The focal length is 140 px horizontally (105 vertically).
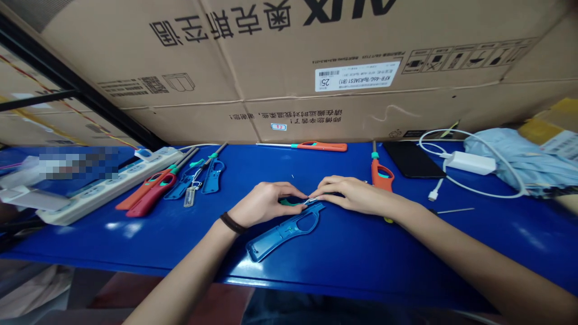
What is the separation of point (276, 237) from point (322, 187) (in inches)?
5.20

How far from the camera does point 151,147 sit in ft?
1.685

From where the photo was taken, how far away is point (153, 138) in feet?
1.669

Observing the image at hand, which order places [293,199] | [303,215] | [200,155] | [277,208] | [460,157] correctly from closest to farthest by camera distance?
[277,208] < [303,215] < [293,199] < [460,157] < [200,155]

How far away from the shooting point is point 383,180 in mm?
295

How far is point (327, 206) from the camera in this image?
0.271m

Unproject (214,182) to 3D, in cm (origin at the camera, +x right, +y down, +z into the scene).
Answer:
(-18.8, 6.2, 34.5)

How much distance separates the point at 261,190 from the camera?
9.06 inches

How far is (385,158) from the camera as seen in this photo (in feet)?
1.234

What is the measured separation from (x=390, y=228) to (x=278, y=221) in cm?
18.4

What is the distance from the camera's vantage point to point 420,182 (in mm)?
303

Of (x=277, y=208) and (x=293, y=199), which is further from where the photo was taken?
(x=293, y=199)

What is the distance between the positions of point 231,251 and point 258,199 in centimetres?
10.7

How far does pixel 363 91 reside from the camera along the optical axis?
0.993ft

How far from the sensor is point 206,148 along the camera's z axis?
49.1 centimetres

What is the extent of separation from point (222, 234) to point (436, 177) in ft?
1.388

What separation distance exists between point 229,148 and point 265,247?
38.1 centimetres

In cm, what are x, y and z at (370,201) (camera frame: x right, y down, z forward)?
(11.1, 7.5, 21.1)

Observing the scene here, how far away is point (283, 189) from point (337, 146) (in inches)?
9.49

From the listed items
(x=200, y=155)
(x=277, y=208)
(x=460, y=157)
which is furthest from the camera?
(x=200, y=155)

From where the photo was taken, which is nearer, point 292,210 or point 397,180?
point 292,210

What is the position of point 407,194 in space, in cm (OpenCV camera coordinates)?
(22.0, 8.2, 28.1)

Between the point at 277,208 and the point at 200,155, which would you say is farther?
the point at 200,155
